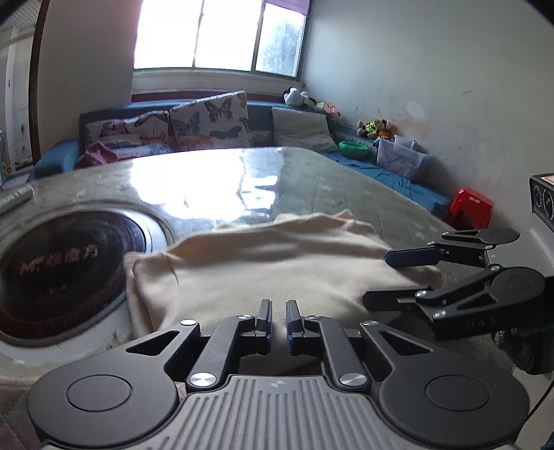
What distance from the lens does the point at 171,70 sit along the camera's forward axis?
1997mm

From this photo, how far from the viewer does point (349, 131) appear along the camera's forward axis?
2308 millimetres

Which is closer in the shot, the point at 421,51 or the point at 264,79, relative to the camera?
the point at 421,51

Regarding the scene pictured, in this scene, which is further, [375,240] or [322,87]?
[322,87]

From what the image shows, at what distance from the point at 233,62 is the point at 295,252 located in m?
3.009

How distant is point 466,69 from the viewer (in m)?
1.283

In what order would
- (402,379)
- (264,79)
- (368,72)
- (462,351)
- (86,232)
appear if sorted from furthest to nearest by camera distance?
(264,79) > (368,72) > (86,232) > (462,351) > (402,379)

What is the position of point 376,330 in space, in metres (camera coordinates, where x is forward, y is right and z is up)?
(0.087, 0.036, -0.032)

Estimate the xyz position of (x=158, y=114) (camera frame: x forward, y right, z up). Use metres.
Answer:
(1.503, -0.842, 0.906)

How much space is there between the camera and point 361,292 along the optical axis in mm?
195

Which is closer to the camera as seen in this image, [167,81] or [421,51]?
[421,51]

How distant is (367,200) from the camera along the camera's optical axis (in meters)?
0.456

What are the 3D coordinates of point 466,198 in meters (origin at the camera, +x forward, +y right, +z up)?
(1.401, 1.287, 0.306)

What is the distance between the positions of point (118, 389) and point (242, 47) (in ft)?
10.611

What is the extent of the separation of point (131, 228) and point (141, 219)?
23 mm

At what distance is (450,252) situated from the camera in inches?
7.64

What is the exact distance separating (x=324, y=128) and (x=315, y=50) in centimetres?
131.5

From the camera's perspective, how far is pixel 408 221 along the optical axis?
412mm

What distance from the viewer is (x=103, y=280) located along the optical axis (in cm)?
21.0

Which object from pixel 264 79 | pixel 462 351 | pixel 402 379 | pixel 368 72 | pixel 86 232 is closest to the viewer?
pixel 402 379

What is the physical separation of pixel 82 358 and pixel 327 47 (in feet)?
10.990

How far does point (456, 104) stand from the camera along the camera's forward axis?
149.6 centimetres

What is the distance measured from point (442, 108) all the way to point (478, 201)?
89.5 cm
